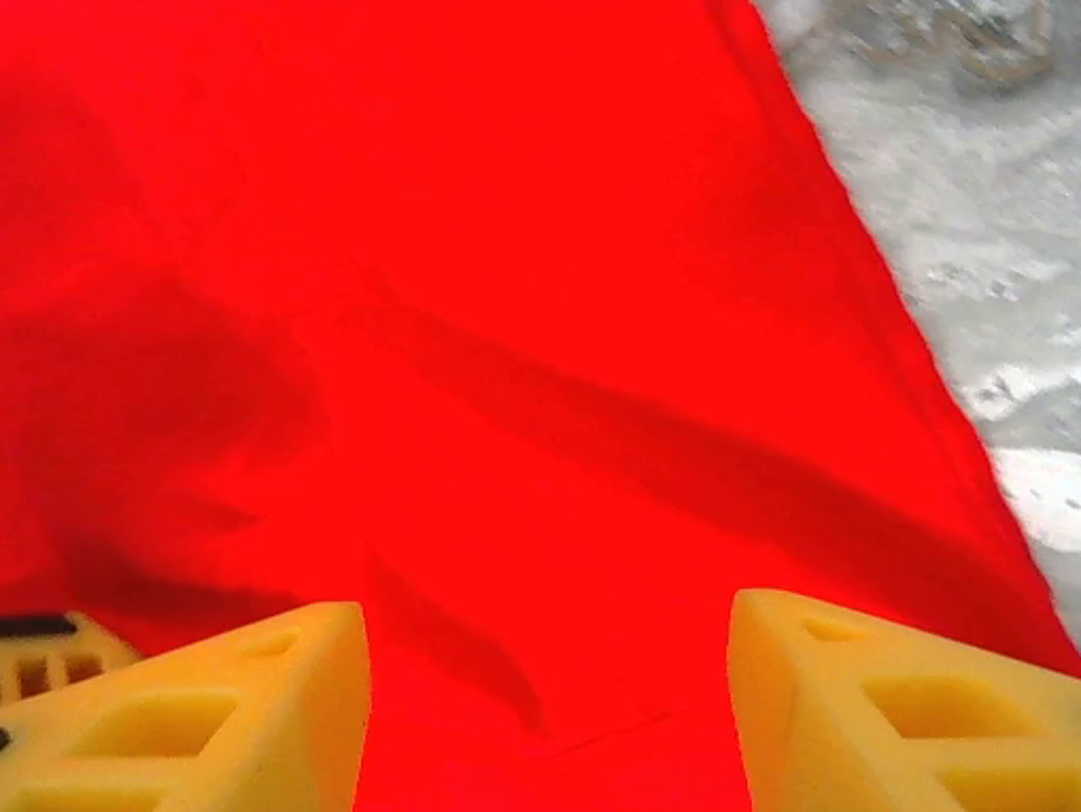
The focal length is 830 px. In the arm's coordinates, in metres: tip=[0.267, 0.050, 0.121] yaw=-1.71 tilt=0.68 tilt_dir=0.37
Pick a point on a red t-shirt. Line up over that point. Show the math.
Red t-shirt: at (387, 128)
Where the gripper would land: (714, 533)
Offset right in the image ≈ -0.085 m
Offset up in the image ≈ 0.109 m
Image right, in the arm's axes = (cos(yaw), sin(yaw)) = (cos(-1.71), sin(-1.71)) = (-0.139, -0.990)
Image up, in the arm's axes = (-sin(yaw), cos(yaw)) = (0.990, -0.139)
Move = offset right * image right + offset up * image up = -0.085 * (-0.139, -0.990) + 0.109 * (0.990, -0.139) = (0.120, 0.069) m
New position = tip + move = (0.267, 0.050) + (0.120, 0.069) = (0.387, 0.119) m
Distance to move = sqrt(0.120^2 + 0.069^2) = 0.138 m
Lined up already (within 0.02 m)? 0.138 >= 0.02, so no
